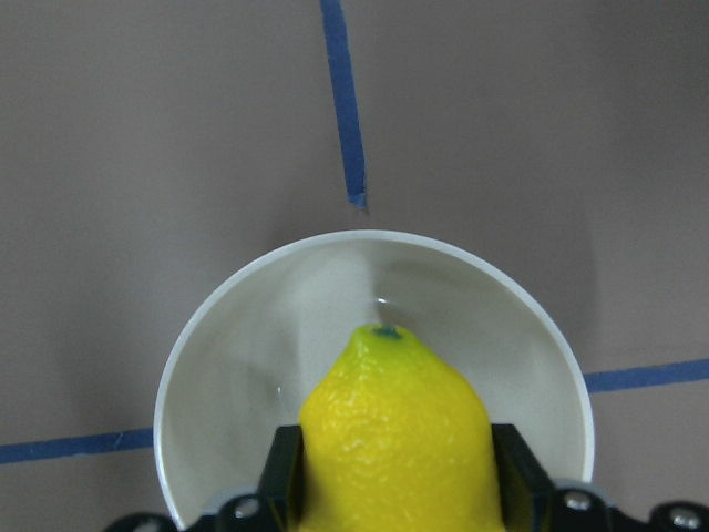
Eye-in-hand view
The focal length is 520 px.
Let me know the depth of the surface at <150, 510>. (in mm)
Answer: 264 millimeters
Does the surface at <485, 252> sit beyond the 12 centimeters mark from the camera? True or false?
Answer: true
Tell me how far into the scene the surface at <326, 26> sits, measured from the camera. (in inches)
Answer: 9.0 inches
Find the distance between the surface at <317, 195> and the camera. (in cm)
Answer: 23.7 centimeters
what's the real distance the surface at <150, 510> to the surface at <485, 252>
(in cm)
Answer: 21.3 centimeters
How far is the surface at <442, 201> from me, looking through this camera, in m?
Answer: 0.234 meters
